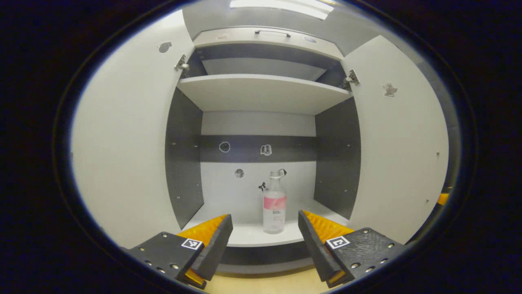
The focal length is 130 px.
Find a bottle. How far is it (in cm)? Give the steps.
Location: (274, 193)
Edges: (263, 201), (286, 200)
Apparent size = √((286 - 263)² + (201 - 200)²) = 23 px
Actual size ≈ 5.6 cm
Depth = focal length · actual size / apparent size = 130 · 5.6 / 23 = 31.7 cm
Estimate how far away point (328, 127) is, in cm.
45.5
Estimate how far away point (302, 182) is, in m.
0.547
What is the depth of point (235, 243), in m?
0.246
